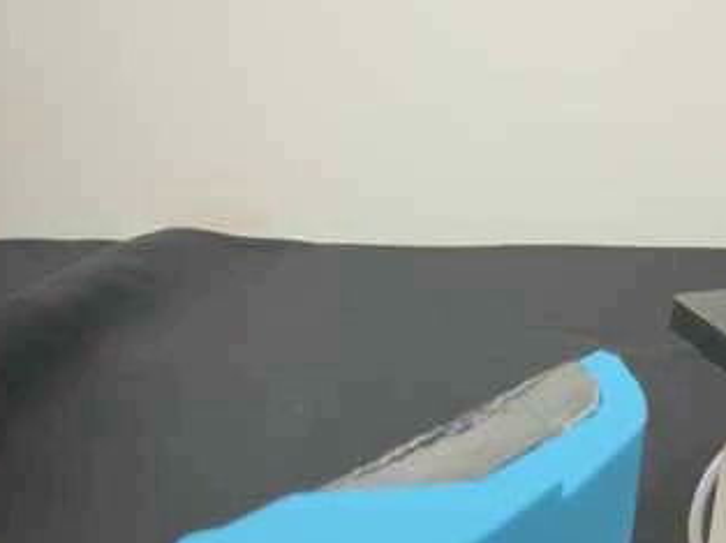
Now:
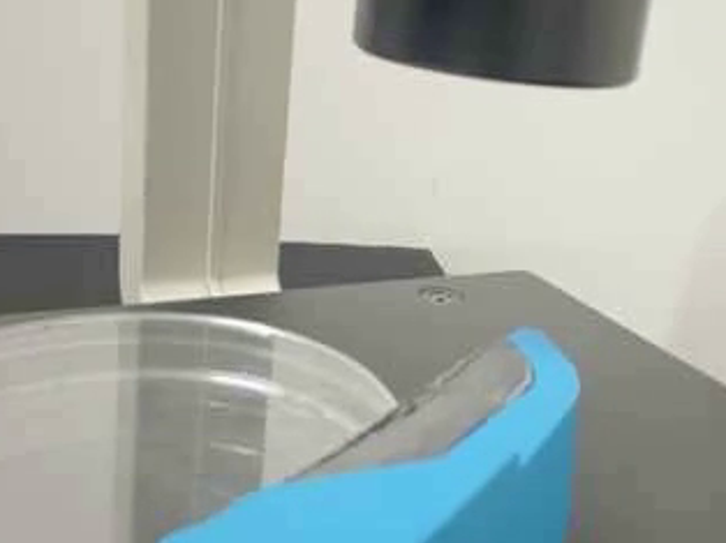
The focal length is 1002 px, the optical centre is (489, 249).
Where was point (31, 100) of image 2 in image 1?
[549, 215]
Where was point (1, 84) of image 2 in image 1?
[529, 202]
